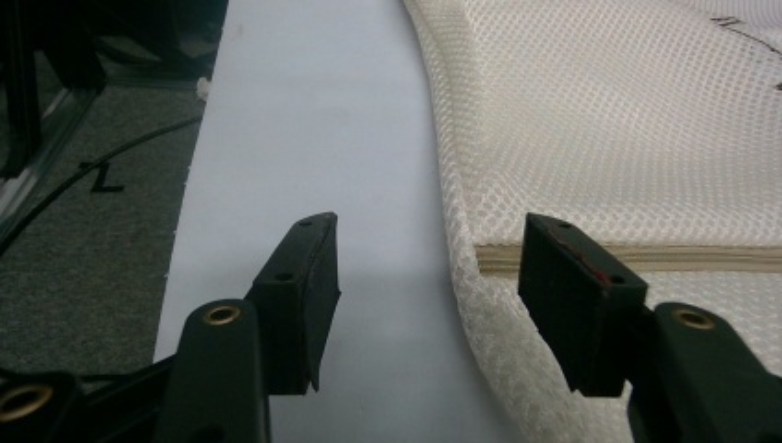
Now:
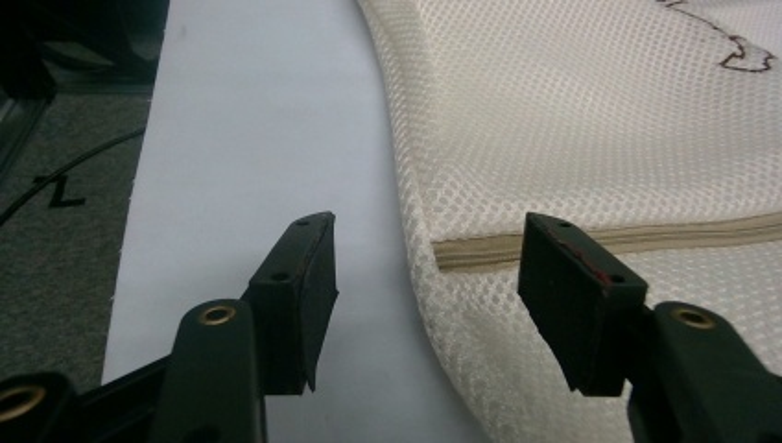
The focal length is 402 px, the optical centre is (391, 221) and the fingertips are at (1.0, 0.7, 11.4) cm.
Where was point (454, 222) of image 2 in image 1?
[497, 228]
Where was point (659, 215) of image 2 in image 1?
[705, 235]
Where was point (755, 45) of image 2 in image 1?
out of view
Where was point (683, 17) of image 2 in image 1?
[738, 37]
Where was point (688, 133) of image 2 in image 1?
[739, 155]
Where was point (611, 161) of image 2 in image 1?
[656, 179]
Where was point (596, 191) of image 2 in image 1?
[641, 207]
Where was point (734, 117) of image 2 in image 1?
out of view
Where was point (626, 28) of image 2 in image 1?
[677, 46]
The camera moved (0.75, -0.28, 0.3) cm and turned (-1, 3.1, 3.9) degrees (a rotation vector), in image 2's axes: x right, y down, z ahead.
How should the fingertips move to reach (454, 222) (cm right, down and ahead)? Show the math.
In image 1: (497, 228)
Lens distortion: small
Without the rotation = (497, 228) rotated by (1, -3.1, -3.9) degrees = (474, 215)
Shift in x = 474 - 454 = 20 px
Pixels from centre = 474 - 391 = 83 px
Depth = (focal length · move right - pixels from centre · move ahead) / shift = (402 · 0.75 - 83 · 0.3) / 20 = (301.5 - 24.9) / 20 = 276.6 / 20 = 13.8 cm
Right of the camera = (x - centre x) · depth / focal length = (454 - 391) · 13.8 / 402 = 2.2 cm
Down from the camera = (y - centre y) · depth / focal length = (222 - 221) · 13.8 / 402 = 0.0 cm
Offset = (right, down, depth) - fingertips = (2.2, 0.0, 13.8) - (1.0, 0.7, 11.4) = (1.2, -0.7, 2.4) cm
Between the fingers? no
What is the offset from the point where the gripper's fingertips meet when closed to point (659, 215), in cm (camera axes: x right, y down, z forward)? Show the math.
In image 1: (705, 235)
Lens distortion: small, but there's too little parallax to triangulate reliably
Estimated depth ≈ 16.1 cm
Right of the camera ≈ 10.9 cm
Down from the camera ≈ -0.3 cm
Offset = (right, down, depth) - fingertips = (10.9, -0.3, 16.1) - (1.0, 0.7, 11.4) = (9.9, -1.0, 4.7) cm
Between the fingers? no
